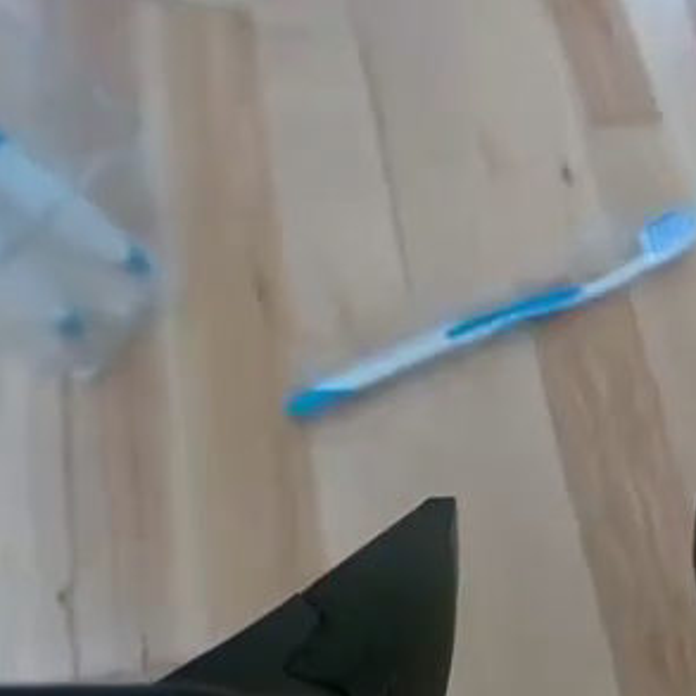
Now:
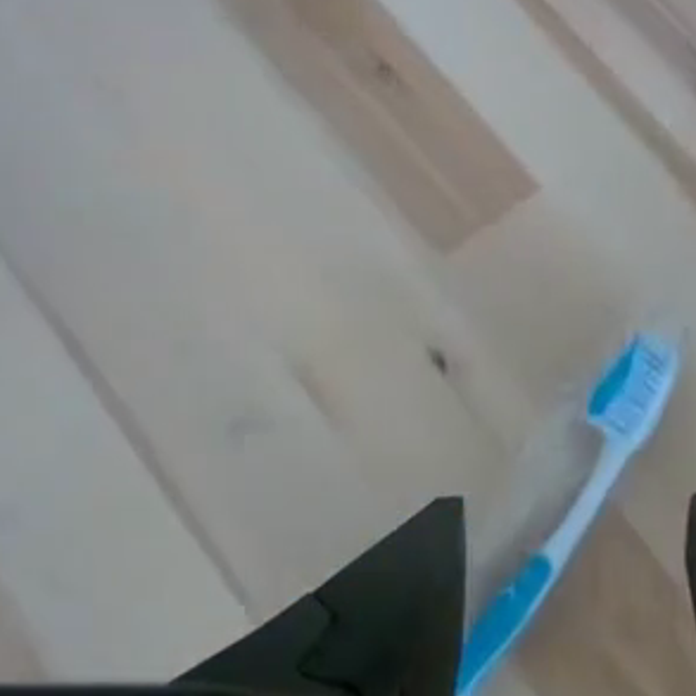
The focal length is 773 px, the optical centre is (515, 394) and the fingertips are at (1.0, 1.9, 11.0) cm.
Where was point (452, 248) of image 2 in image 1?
[601, 127]
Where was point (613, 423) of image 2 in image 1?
[652, 243]
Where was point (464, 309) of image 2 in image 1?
[591, 156]
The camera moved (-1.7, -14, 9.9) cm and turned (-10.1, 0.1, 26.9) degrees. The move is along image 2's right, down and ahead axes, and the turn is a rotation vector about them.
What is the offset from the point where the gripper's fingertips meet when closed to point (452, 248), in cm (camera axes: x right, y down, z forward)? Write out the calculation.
In image 1: (601, 127)
Lens distortion: small
Without the rotation = (601, 127) rotated by (10.1, -0.1, -26.9) degrees = (433, -43)
Shift in y = -43 - 248 = -291 px
Pixels from centre = -43 - 394 = -437 px
Depth = (focal length · move down - pixels from centre · move ahead) / shift = (773 · (-14) - (-437) · 9.9) / (-291) = (-10822 - (-4326.3)) / (-291) = -6495.7 / (-291) = 22.3 cm
Right of the camera = (x - centre x) · depth / focal length = (452 - 515) · 22.3 / 773 = -1.8 cm
Down from the camera = (y - centre y) · depth / focal length = (248 - 394) · 22.3 / 773 = -4.2 cm
Offset = (right, down, depth) - fingertips = (-1.8, -4.2, 22.3) - (1.0, 1.9, 11.0) = (-2.8, -6.1, 11.3) cm
Between the fingers? no
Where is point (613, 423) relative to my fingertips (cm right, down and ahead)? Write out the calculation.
In image 1: (652, 243)
Lens distortion: small
Without the rotation = (652, 243) rotated by (10.1, -0.1, -26.9) degrees = (538, 51)
Shift in y = 51 - 423 = -372 px
Pixels from centre = 51 - 394 = -343 px
Depth = (focal length · move down - pixels from centre · move ahead) / shift = (773 · (-14) - (-343) · 9.9) / (-372) = (-10822 - (-3395.7)) / (-372) = -7426.3 / (-372) = 20.0 cm
Right of the camera = (x - centre x) · depth / focal length = (613 - 515) · 20.0 / 773 = 2.5 cm
Down from the camera = (y - centre y) · depth / focal length = (423 - 394) · 20.0 / 773 = 0.8 cm
Offset = (right, down, depth) - fingertips = (2.5, 0.8, 20.0) - (1.0, 1.9, 11.0) = (1.5, -1.1, 9.0) cm
Between the fingers? no
